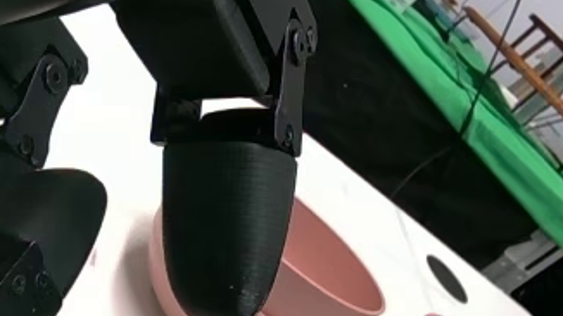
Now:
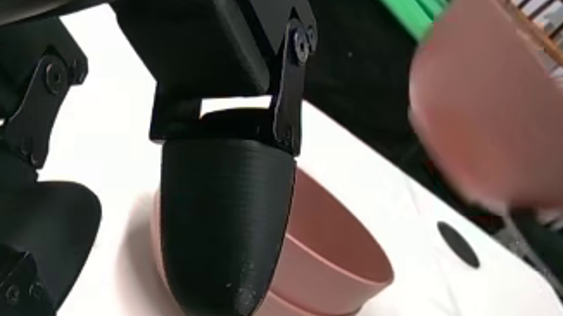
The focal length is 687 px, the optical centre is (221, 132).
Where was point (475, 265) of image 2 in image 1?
[463, 299]
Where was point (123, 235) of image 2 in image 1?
[120, 254]
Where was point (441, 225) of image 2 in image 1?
[430, 258]
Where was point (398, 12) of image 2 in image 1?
[394, 47]
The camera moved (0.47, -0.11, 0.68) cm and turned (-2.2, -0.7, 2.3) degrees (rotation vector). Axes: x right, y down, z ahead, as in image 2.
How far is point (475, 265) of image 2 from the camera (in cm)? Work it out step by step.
In image 1: (463, 299)
Lens distortion: small
Without the rotation = (463, 299) rotated by (2.2, 0.7, -2.3) degrees = (476, 262)
Shift in y = 262 - 265 = -3 px, too small to triangulate
Estimated depth ~ 67.2 cm
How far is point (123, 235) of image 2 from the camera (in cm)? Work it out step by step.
In image 1: (120, 254)
Lens distortion: small
Without the rotation = (120, 254) rotated by (2.2, 0.7, -2.3) degrees = (134, 231)
Shift in x = 134 - 123 = 11 px
Pixels from centre = 134 - 221 = -87 px
Depth = (focal length * move right - pixels from centre * move ahead) / shift = (687 * 0.47 - (-87) * 0.68) / 11 = (322.89 - (-59.16)) / 11 = 382.05 / 11 = 34.7 cm
